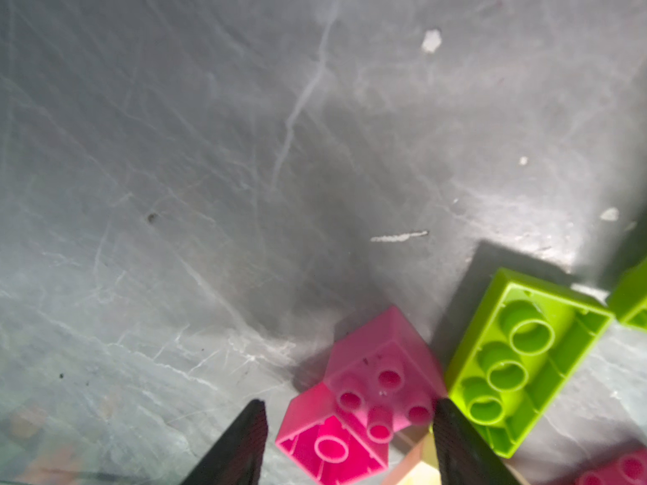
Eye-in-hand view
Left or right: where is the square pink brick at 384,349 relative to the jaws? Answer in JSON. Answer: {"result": "right"}
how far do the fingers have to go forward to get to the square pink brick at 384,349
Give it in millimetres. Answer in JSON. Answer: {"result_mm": 6}
